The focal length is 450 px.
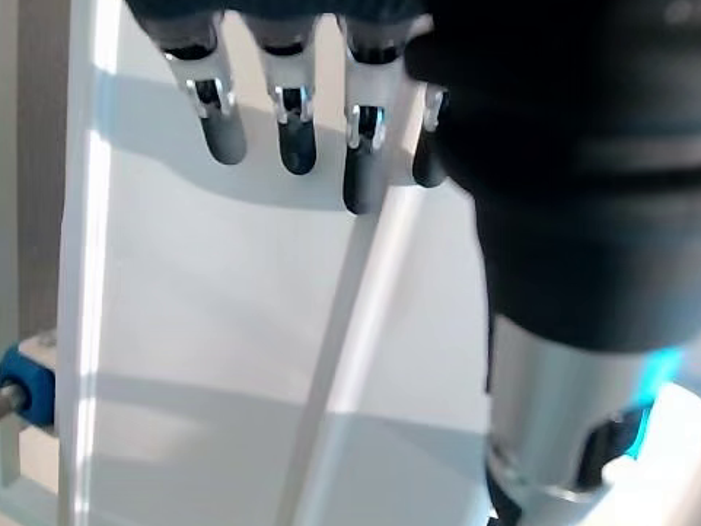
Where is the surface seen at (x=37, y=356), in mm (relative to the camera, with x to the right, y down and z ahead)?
(-224, 67, 319)

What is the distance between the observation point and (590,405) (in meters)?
0.064

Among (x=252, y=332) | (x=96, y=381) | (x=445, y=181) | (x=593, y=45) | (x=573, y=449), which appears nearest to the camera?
(x=593, y=45)

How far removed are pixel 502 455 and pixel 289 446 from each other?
0.476ft

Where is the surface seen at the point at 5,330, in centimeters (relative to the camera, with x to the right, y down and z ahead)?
(-39.6, 7.7, 51.6)

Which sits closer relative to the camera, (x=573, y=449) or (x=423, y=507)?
(x=573, y=449)

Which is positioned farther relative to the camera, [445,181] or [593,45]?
[445,181]

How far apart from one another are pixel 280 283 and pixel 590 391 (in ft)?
0.468

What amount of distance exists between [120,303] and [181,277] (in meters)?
0.039

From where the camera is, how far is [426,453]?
182mm

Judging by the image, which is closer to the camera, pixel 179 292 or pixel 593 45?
pixel 593 45

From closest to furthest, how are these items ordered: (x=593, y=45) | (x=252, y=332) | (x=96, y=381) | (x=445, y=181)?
(x=593, y=45)
(x=445, y=181)
(x=252, y=332)
(x=96, y=381)

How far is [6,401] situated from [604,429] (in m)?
0.377

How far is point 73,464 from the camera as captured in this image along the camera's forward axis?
0.794 feet

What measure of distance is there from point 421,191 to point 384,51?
0.054 meters

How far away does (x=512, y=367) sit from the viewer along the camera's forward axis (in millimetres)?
69

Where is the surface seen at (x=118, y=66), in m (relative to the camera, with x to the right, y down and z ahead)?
(-0.094, -0.079, 0.197)

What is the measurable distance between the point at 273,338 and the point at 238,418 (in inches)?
1.82

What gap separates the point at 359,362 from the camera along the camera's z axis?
0.186m

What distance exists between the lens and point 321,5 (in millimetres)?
78

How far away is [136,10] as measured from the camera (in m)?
0.090

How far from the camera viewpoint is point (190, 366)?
21.0 cm

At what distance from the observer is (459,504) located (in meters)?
0.178
